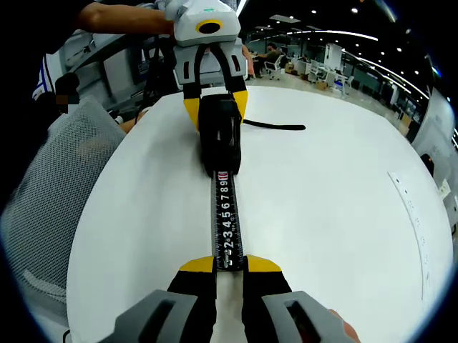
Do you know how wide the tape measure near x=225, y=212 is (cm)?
2.4
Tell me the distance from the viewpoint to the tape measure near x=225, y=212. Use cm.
14.3
